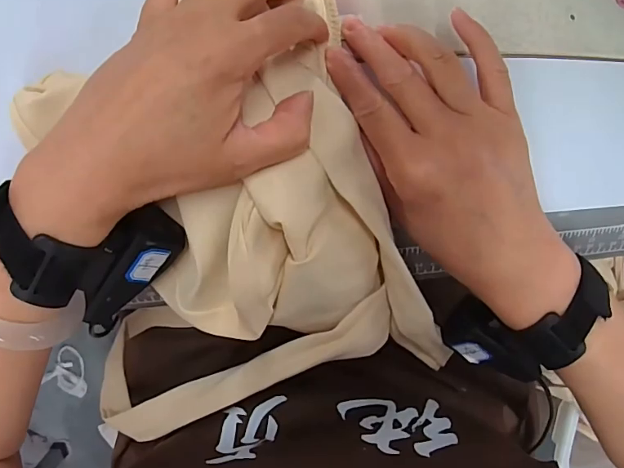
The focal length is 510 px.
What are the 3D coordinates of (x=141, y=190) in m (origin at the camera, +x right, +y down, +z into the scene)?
(-0.071, -0.019, 0.202)

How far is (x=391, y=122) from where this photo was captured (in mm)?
229

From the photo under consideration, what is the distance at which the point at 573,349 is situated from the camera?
0.780ft

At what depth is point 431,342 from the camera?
29.6 centimetres

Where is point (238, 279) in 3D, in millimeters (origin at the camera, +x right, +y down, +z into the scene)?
(-33, 20, 224)

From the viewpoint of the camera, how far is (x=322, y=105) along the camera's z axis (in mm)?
241

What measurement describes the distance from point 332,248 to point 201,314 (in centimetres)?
7.3

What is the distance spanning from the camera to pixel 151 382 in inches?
16.56

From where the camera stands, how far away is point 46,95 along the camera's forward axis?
0.720 feet

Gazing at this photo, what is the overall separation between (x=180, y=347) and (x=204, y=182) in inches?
9.54

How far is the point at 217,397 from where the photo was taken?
28.2 centimetres

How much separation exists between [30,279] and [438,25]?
245 mm

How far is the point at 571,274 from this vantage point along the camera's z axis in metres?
0.236

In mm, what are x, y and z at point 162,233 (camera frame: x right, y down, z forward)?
(-73, -1, 238)

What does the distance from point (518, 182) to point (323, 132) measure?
9.7cm

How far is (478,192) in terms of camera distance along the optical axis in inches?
8.63

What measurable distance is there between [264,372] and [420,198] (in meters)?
0.130
